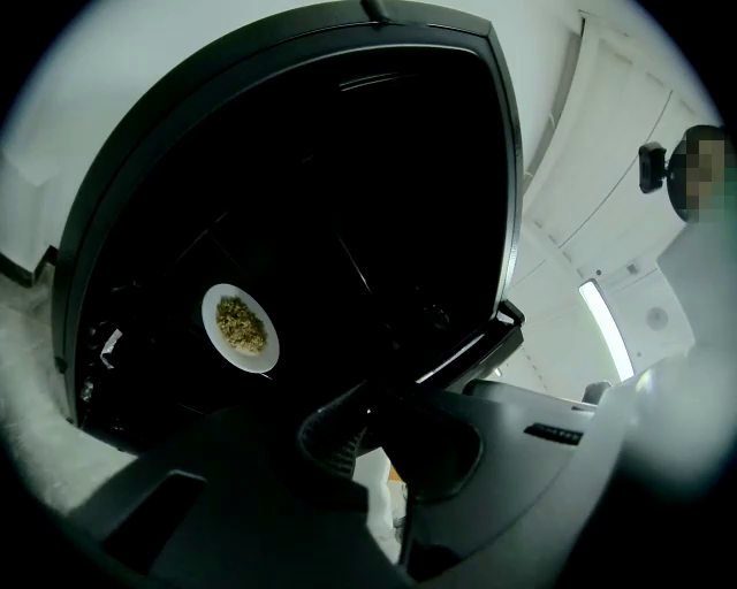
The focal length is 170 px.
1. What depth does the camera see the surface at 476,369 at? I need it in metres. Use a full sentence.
Seen from the camera, the surface at 476,369 lies at a depth of 0.228 m.
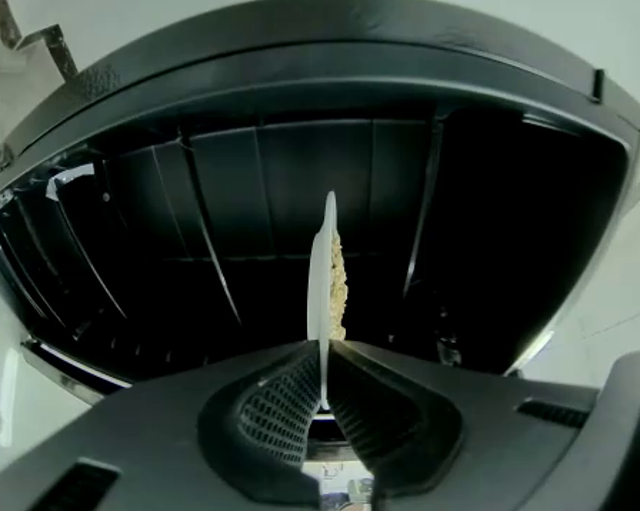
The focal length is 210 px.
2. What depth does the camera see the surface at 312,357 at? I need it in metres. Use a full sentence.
Seen from the camera, the surface at 312,357 lies at a depth of 0.099 m.
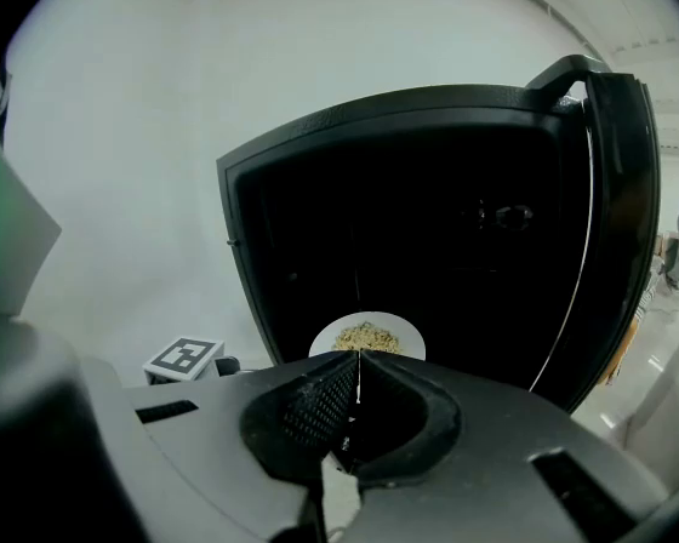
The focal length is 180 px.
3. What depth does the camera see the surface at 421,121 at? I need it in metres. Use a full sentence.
Seen from the camera, the surface at 421,121 lies at a depth of 0.103 m.
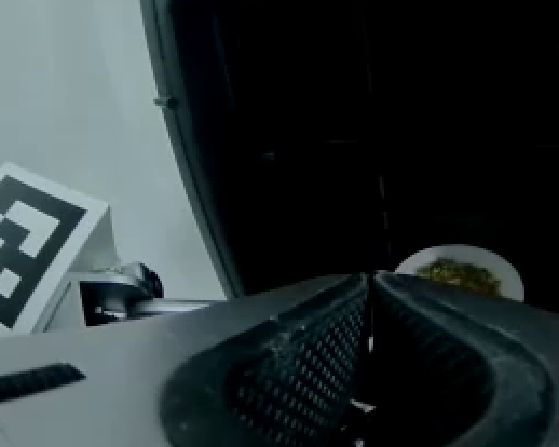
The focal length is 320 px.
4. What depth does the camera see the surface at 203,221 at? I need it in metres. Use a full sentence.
Seen from the camera, the surface at 203,221 lies at a depth of 0.295 m.
